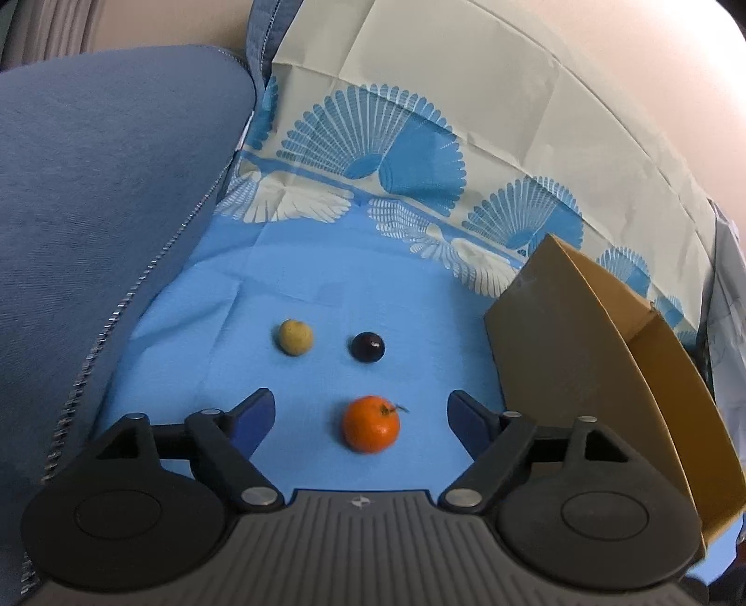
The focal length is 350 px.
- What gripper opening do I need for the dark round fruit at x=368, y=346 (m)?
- approx. 0.030 m
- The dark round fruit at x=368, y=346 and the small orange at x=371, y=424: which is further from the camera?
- the dark round fruit
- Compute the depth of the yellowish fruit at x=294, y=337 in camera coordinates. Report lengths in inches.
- approx. 9.8 in
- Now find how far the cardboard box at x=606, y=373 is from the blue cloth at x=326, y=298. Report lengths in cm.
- approx. 24.8 cm
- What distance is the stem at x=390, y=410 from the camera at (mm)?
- approx. 217 mm
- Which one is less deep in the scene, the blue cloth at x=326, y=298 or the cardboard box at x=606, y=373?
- the cardboard box
